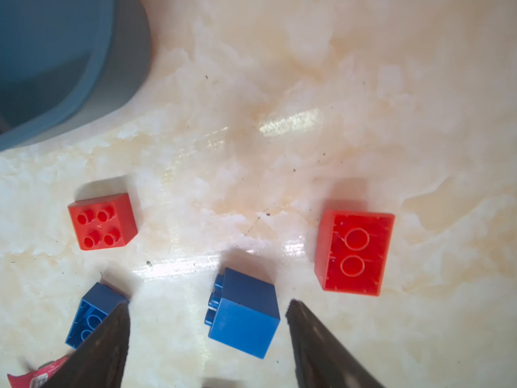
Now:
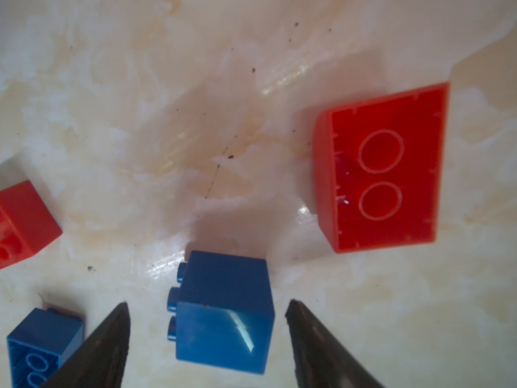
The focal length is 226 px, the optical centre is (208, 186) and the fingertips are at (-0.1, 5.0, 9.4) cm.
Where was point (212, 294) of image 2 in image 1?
[242, 298]
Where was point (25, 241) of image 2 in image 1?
[122, 235]
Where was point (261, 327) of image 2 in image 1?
[269, 327]
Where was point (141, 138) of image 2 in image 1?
[215, 189]
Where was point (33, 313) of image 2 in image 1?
[96, 285]
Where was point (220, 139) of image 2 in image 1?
[264, 202]
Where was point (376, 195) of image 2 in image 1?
[350, 262]
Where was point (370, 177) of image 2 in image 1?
[349, 251]
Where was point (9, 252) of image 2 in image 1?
[114, 240]
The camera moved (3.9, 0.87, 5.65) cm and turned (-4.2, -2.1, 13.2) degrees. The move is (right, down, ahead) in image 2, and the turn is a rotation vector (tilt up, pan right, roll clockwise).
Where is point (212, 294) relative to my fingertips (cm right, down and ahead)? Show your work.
Same point in image 1: (242, 298)
Lens distortion: small
With the camera's turn undone = (242, 298) rotated by (4.2, 2.1, -13.2) degrees = (272, 268)
Disparity in x = 272 - 212 = 60 px
Pixels from centre = 272 - 208 = 64 px
Depth = (focal length × move right - pixels from centre × move ahead) / disparity = (226 × 3.9 - 64 × 5.65) / 60 = (881.4 - 361.6) / 60 = 519.8 / 60 = 8.7 cm
Right of the camera ≈ 0.1 cm
Down from the camera ≈ 3.9 cm
From the fingertips = (right, down, depth) - fingertips = (0.1, 3.9, 8.7) - (-0.1, 5.0, 9.4) = (0.2, -1.1, -0.7) cm
Is that point where the fingertips would close? maybe
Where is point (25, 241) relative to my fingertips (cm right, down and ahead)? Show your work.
Same point in image 1: (122, 235)
Lens distortion: small
With the camera's turn undone = (122, 235) rotated by (4.2, 2.1, -13.2) degrees = (144, 234)
Disparity in x = 144 - 25 = 119 px
Pixels from centre = 144 - 208 = -64 px
Depth = (focal length × move right - pixels from centre × move ahead) / disparity = (226 × 3.9 - (-64) × 5.65) / 119 = (881.4 - (-361.6)) / 119 = 1243 / 119 = 10.4 cm
Right of the camera ≈ -8.5 cm
Down from the camera ≈ 2.4 cm
From the fingertips = (right, down, depth) - fingertips = (-8.5, 2.4, 10.4) - (-0.1, 5.0, 9.4) = (-8.4, -2.6, 1.0) cm
Is that point where the fingertips would close? no
